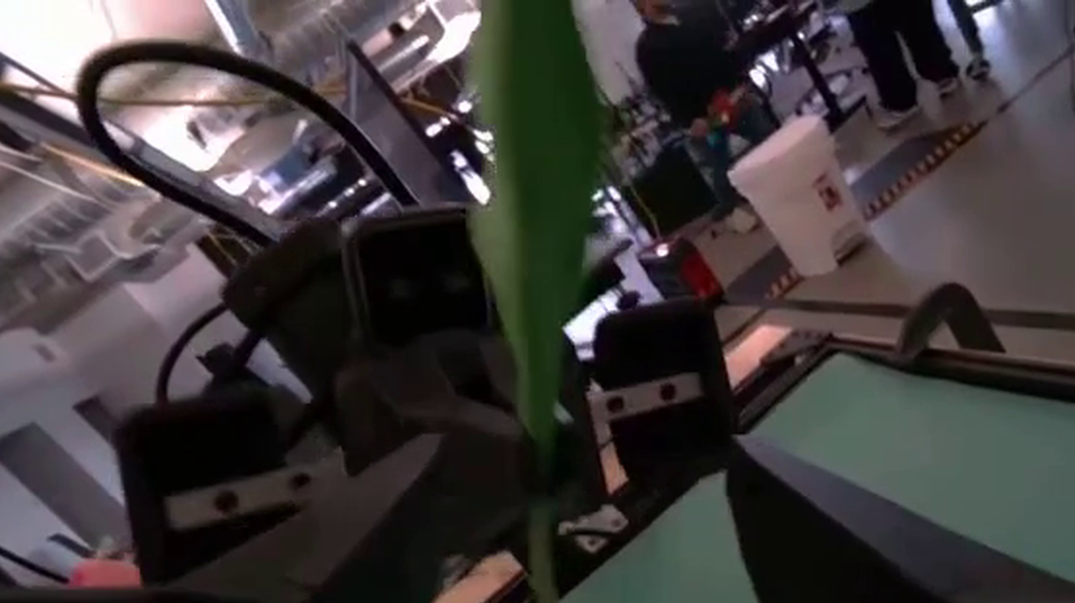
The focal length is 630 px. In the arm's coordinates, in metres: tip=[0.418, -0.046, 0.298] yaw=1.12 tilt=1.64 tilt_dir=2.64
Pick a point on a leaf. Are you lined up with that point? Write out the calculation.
Leaf: pixel (532, 233)
Going straight down, the gripper lands at: (594, 457)
Gap right in the image ≈ 0.016 m (measured in the arm's xy plane; from this camera angle, the point appears left of the landing spot)
Gap up in the image ≈ -0.011 m (measured in the arm's xy plane; from this camera angle, the point appears above the landing spot)
Image right, in the arm's axes = (cos(yaw), sin(yaw)) = (cos(1.12), sin(1.12)) = (0.436, 0.900)
Image up, in the arm's axes = (-sin(yaw), cos(yaw)) = (-0.900, 0.436)
Move = gap right × image right + gap up × image up = 0.016 × (0.436, 0.900) + (-0.011) × (-0.900, 0.436) = (0.017, 0.010) m
Target = tip + move = (0.418, -0.046) + (0.017, 0.010) = (0.435, -0.036) m
Length of the move = √(0.017² + 0.010²) = 0.01972 m
Lined up (within 0.02 m)? 0.01972 < 0.02, so yes
